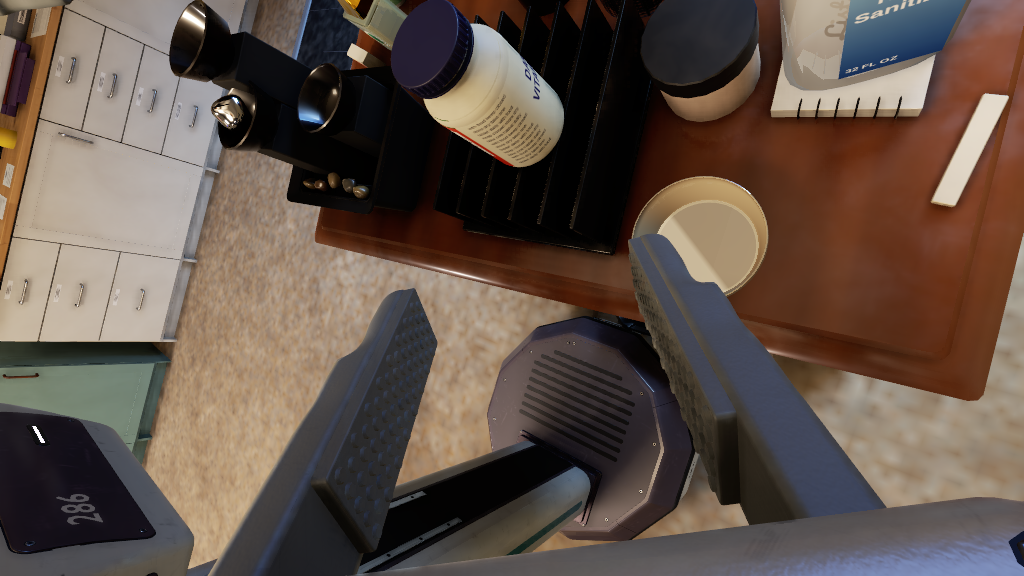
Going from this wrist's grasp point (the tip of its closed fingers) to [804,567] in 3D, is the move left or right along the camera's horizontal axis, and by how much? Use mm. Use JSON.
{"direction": "right", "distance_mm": 20}

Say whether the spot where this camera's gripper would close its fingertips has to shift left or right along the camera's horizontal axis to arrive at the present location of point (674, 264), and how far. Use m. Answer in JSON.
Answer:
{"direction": "right", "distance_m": 0.035}

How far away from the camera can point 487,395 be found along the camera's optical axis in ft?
5.000

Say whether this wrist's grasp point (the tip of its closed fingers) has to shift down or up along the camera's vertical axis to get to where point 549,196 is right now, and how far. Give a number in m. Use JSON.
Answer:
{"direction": "up", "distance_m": 0.072}

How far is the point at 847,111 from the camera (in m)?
0.309

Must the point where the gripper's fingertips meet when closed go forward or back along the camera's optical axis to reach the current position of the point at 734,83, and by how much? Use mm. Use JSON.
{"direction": "forward", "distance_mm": 177}

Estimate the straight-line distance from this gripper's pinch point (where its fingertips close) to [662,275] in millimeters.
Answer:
50

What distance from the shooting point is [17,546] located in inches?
9.60

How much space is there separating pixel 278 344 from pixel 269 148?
78.56 inches

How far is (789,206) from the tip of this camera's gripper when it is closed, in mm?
274

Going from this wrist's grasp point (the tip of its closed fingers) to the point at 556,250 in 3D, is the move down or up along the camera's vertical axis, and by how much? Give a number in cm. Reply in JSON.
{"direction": "up", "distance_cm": 3.4}

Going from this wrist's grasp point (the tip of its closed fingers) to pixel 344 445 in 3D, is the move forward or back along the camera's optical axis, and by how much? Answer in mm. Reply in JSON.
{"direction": "back", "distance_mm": 60}

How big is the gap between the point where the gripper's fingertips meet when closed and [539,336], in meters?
1.044

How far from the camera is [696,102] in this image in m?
0.338

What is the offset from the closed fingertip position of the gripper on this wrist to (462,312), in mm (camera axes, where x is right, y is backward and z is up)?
(-181, -1471, -88)

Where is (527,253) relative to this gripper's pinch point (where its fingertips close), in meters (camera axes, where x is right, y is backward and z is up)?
(0.010, -0.297, 0.032)

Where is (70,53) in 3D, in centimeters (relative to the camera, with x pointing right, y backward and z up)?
(-199.9, -205.9, 106.2)

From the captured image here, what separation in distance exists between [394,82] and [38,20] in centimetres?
280.0

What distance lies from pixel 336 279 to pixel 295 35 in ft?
4.605

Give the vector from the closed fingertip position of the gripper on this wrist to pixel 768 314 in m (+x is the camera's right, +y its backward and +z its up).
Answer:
(0.181, -0.183, -0.021)
